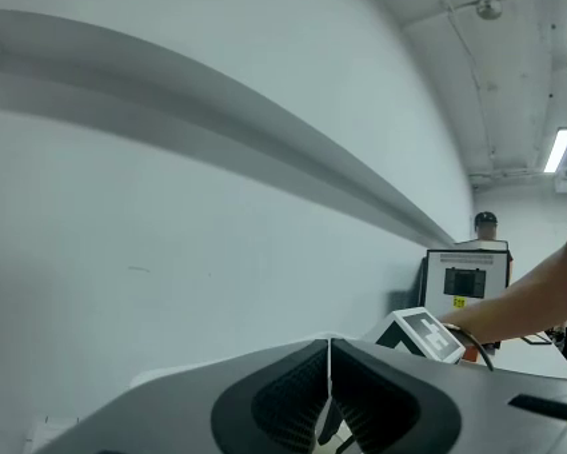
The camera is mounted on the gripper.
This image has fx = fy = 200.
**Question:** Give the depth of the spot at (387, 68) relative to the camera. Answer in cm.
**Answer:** 84.7

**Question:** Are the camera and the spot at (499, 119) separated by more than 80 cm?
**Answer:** Yes.

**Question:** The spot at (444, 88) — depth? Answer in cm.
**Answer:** 152.3

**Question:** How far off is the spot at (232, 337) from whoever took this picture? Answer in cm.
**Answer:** 55.5

